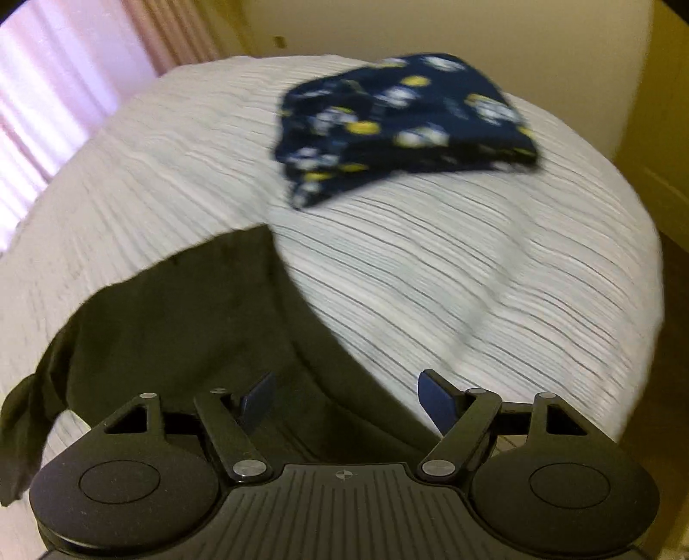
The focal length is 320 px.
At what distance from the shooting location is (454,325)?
0.765 ft

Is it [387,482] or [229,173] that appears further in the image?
[229,173]

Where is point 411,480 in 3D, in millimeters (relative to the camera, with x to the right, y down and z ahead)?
(13, 36, 56)

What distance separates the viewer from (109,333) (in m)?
0.298

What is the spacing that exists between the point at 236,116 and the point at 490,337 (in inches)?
20.88

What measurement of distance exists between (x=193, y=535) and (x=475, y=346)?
22.2 centimetres

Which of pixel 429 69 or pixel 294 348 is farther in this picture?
pixel 429 69

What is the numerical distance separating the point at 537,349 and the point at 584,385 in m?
0.048

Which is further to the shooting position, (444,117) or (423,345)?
(444,117)

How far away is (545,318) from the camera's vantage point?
0.213 meters

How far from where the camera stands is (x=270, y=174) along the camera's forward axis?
1.247ft

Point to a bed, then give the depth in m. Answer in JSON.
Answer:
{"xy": [495, 275], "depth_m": 0.242}

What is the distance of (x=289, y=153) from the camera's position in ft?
1.081

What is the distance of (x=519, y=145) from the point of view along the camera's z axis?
27.3cm

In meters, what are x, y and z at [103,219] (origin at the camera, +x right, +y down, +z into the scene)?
(-0.441, -0.144, 0.452)

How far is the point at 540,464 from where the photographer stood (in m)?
0.054

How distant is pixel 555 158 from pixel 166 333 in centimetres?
47.0

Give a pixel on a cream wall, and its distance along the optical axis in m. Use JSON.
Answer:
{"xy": [430, 30], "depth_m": 0.842}

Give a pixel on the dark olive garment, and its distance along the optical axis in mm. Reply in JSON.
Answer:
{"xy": [185, 327], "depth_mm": 283}

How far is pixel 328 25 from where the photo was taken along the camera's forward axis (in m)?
1.044
